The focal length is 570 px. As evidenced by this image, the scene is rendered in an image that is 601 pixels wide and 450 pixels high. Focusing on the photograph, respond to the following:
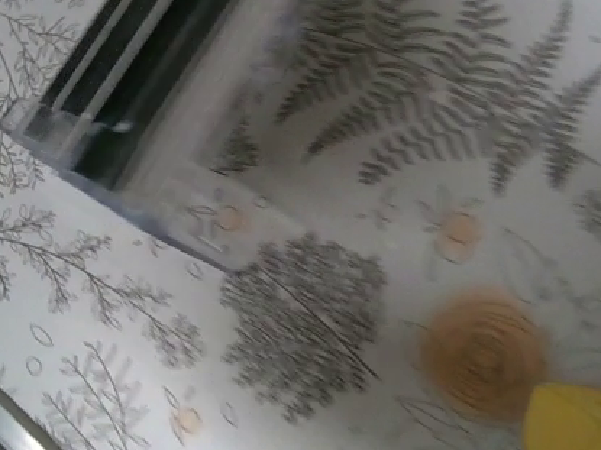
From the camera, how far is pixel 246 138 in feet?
0.695

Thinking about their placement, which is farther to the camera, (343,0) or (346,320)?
(343,0)

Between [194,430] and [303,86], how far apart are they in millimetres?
130

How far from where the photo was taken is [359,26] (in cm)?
21.6

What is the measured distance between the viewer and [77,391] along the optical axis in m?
0.199

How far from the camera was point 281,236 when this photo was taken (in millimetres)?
204

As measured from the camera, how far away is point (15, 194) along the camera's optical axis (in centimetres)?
21.6

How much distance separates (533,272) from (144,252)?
0.443 ft

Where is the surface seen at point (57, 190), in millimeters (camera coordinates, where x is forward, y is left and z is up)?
(214, 96, 14)

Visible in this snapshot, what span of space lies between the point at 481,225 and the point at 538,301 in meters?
0.030

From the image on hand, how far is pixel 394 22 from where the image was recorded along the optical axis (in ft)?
0.708

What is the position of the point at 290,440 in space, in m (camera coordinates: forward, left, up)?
(0.190, 0.004, -0.071)

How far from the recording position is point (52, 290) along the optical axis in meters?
0.207

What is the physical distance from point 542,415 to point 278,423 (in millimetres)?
112

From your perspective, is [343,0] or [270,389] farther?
[343,0]

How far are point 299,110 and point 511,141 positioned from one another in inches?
2.98

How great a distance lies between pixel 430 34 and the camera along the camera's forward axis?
0.213 m

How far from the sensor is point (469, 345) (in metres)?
0.192

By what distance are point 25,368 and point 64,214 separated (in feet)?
0.193

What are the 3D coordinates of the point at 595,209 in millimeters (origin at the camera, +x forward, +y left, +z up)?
(197, -97, 5)
